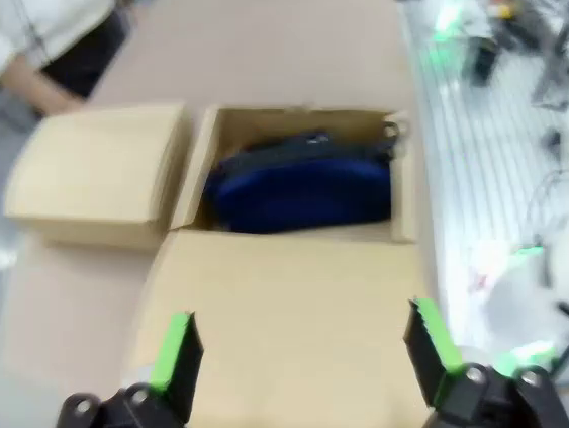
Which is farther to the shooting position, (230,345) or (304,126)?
(304,126)

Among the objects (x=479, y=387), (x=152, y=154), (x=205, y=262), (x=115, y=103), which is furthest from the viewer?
(x=115, y=103)

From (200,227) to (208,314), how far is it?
0.13 m

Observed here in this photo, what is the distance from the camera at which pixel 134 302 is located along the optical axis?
0.42 meters

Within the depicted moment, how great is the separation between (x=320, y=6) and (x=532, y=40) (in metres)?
0.67

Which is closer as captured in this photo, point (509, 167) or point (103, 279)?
point (103, 279)

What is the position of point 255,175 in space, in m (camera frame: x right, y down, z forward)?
(-0.031, -0.041, 0.390)

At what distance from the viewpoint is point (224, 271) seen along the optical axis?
1.091 feet

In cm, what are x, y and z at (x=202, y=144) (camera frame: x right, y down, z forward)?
(-9.9, -8.4, 43.0)

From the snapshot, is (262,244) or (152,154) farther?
(152,154)

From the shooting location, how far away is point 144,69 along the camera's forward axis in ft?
2.14

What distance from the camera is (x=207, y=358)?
27.4 centimetres

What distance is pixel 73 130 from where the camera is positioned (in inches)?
17.81

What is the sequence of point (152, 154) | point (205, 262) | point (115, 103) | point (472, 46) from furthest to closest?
point (472, 46), point (115, 103), point (152, 154), point (205, 262)

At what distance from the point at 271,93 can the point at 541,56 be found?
845mm

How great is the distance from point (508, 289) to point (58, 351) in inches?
23.77

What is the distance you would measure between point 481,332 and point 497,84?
2.012 ft

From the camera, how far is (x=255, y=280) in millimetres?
323

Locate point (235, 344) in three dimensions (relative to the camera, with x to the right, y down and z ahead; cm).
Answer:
(-3.9, 10.5, 28.1)

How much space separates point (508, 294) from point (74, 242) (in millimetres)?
595

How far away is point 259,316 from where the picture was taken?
297mm

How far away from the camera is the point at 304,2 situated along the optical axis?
72.7 centimetres

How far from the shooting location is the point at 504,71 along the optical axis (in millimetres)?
783
